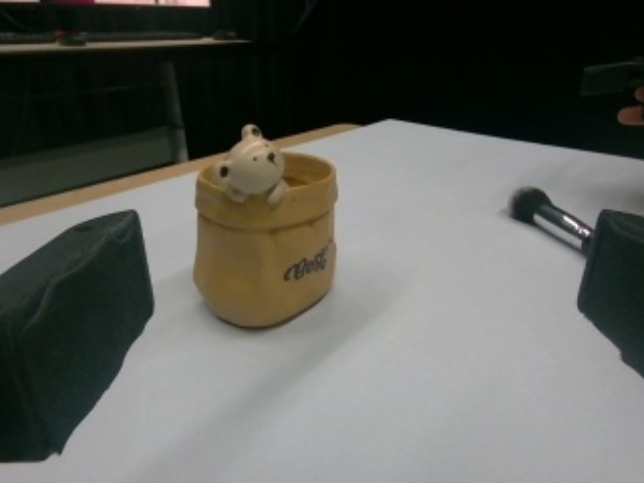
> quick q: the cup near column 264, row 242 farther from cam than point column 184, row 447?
Yes.
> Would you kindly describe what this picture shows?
A yellow sack-shaped pot with a small bear figure at its rim stands on a white table, with a brush lying to the right and dark gripper fingers at both sides.
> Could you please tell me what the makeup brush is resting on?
The makeup brush is resting on the white tabletop.
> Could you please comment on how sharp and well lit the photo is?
Slightly soft, with a dark background
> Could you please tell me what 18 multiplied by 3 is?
18 multiplied by 3 is 54.
